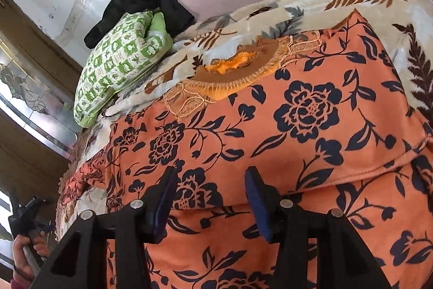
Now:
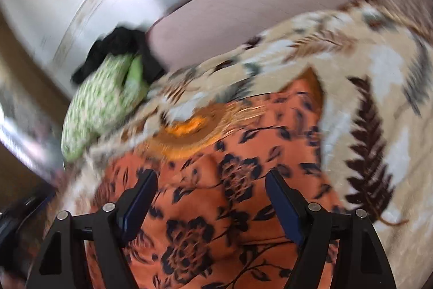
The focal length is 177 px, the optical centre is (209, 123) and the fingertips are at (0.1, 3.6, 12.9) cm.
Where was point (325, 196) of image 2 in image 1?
[413, 115]
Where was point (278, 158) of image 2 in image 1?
[355, 81]
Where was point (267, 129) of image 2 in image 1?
[335, 55]
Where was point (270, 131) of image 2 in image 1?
[340, 56]
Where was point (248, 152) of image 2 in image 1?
[319, 79]
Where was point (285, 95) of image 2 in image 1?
[347, 26]
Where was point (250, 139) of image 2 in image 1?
[318, 66]
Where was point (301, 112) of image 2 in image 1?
[367, 39]
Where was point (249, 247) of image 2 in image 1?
[343, 186]
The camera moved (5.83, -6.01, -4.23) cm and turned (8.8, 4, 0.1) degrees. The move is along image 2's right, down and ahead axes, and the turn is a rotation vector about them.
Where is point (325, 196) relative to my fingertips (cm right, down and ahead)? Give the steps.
In image 1: (413, 115)
Lens distortion: too large to triangulate
Estimated depth ~ 11.9 cm
Right of the camera ~ 10.0 cm
Down from the camera ~ 6.3 cm
From the fingertips = (right, down, depth) - fingertips = (10.0, 6.3, 11.9) - (0.1, 3.6, 12.9) = (9.9, 2.7, -1.0) cm
Between the fingers? no
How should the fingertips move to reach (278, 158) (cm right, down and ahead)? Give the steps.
In image 1: (355, 81)
Lens distortion: too large to triangulate
Estimated depth ~ 17.6 cm
Right of the camera ~ 7.3 cm
Down from the camera ~ 3.8 cm
From the fingertips = (right, down, depth) - fingertips = (7.3, 3.8, 17.6) - (0.1, 3.6, 12.9) = (7.2, 0.2, 4.7) cm
Between the fingers? no
